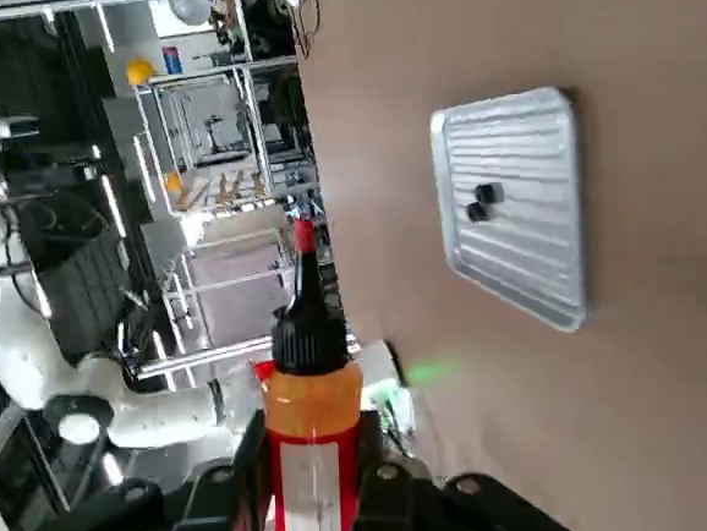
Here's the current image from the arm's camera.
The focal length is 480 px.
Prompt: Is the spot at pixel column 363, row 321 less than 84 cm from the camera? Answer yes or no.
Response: no

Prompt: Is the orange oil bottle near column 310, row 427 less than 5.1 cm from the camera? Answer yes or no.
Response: no

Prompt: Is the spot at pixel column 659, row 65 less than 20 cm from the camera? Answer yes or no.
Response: no

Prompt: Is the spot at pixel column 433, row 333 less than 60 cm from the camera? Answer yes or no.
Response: no

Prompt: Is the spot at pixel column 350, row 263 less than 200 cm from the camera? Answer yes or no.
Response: yes

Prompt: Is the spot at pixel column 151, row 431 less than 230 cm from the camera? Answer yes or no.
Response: yes

